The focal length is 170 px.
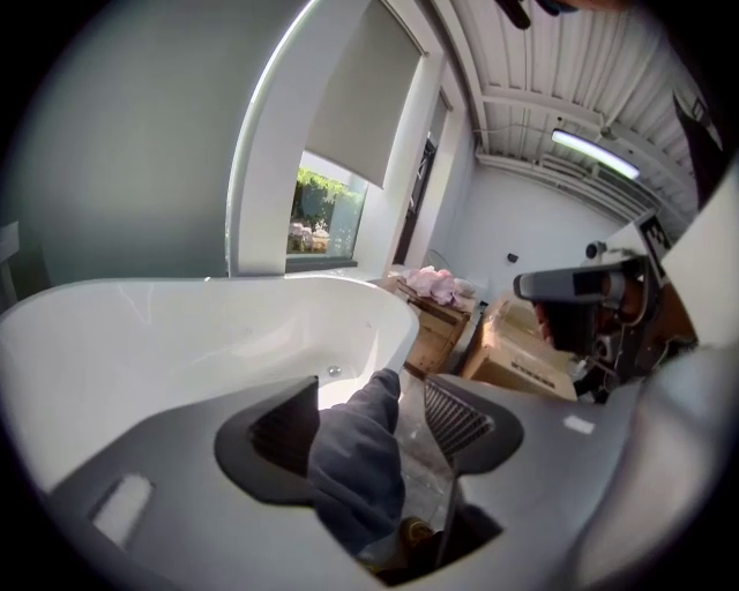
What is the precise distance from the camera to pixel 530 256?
2366 millimetres

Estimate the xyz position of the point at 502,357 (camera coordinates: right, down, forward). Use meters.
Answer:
(0.584, 0.287, 0.653)

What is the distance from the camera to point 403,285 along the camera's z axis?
1.007 metres

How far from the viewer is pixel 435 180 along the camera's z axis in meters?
1.732

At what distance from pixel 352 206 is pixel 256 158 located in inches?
38.02

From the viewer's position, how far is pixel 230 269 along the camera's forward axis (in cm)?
60.9

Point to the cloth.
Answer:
[358, 461]

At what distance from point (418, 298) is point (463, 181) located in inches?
92.16

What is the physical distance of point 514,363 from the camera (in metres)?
0.629

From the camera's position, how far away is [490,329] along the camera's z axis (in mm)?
883

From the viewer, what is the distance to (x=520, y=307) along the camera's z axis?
2.888 ft

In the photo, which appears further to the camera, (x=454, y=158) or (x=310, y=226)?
(x=454, y=158)

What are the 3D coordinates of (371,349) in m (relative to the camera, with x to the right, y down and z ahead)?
(-0.011, 0.275, 0.840)

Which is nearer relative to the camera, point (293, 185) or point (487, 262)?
point (293, 185)

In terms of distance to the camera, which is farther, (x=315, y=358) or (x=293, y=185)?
(x=315, y=358)

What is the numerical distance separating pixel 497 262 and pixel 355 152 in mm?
2948

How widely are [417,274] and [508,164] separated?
2.869 metres

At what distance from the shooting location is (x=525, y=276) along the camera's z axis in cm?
12.4
